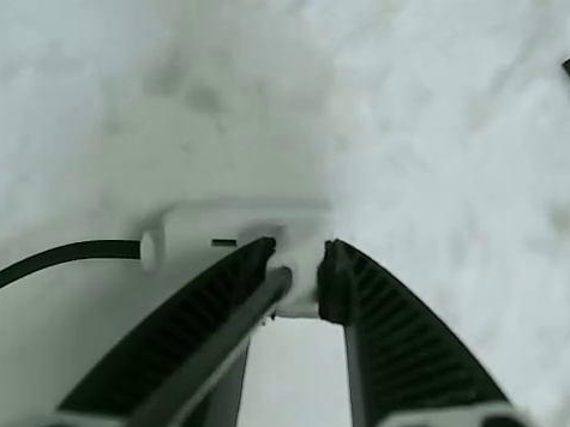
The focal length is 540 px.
- Judging from the image, how far is pixel (155, 86) from the white plug near (208, 229), in inches?
- ~1.6 inches.
- If you measured straight from pixel (357, 188) to pixel (307, 184) with a ruler, what would you get, in inches?
- ~0.5 inches.
- quick q: the white plug near (208, 229) farther from cam than pixel (71, 418)? Write 1 for yes and 0 for no.
- 1
- Camera distance of pixel (155, 86), in inches?
- ~5.7 inches.
- Would you say pixel (307, 184) lies more than 11 inches from where the camera is? Write 1 for yes and 0 for no.
- 0
- At what distance from the camera does pixel (357, 188) appear, in inches?
- ~5.5 inches.
- What depth does the camera see pixel (543, 151) at, in inches?
- ~5.3 inches.
